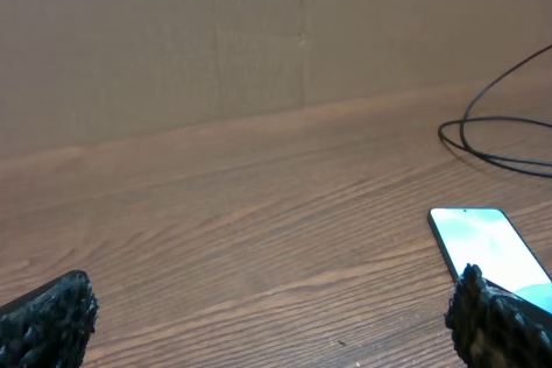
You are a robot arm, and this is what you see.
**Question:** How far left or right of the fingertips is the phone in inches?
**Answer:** right: 7.3 inches

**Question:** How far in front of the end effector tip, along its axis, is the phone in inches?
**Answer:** 8.3 inches

